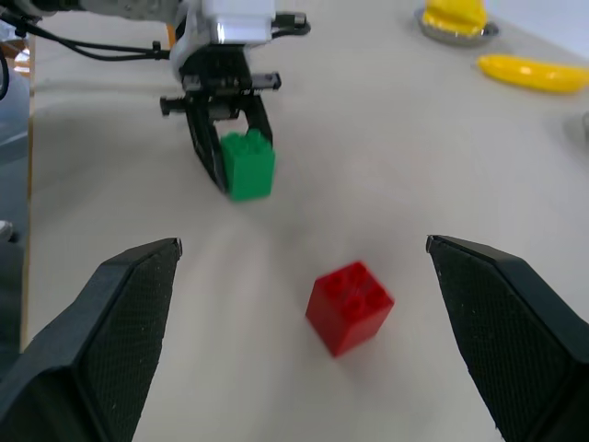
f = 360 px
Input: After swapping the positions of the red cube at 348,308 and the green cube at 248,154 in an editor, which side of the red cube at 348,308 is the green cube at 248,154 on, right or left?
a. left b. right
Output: b
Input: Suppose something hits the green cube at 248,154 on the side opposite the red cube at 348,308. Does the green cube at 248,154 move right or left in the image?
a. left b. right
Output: b
